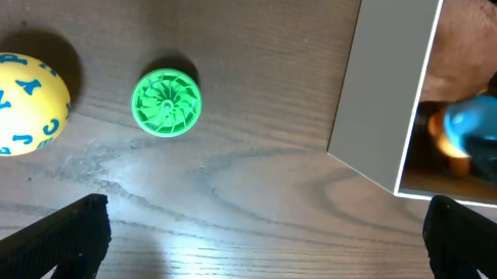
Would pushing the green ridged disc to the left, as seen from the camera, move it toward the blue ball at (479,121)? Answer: no
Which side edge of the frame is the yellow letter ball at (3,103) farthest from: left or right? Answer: right
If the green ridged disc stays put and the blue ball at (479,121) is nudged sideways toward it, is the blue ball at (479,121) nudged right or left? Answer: left
